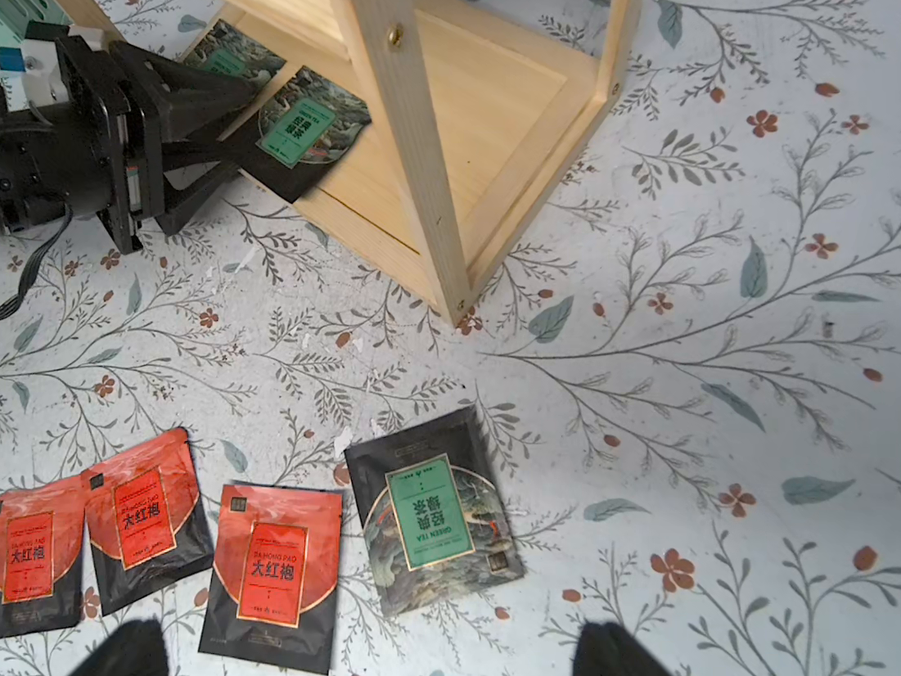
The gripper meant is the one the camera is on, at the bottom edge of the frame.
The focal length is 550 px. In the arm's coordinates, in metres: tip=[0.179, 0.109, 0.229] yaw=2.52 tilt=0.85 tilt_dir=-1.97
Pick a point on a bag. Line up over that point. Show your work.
Bag: at (276, 559)
Going straight down, the gripper lands at: (480, 587)
Offset right in the image ≈ -0.118 m
Offset up in the image ≈ 0.013 m
Image right, in the arm's axes = (cos(yaw), sin(yaw)) = (cos(2.52), sin(2.52)) = (-0.813, 0.582)
Image up, in the arm's axes = (-sin(yaw), cos(yaw)) = (-0.582, -0.813)
Move = offset right × image right + offset up × image up = -0.118 × (-0.813, 0.582) + 0.013 × (-0.582, -0.813) = (0.088, -0.079) m
New position = tip + move = (0.179, 0.109) + (0.088, -0.079) = (0.267, 0.030) m
Distance to move = √(0.088² + (-0.079)²) = 0.118 m
Lined up before moving (within 0.02 m)? 0.118 ≥ 0.02, so no
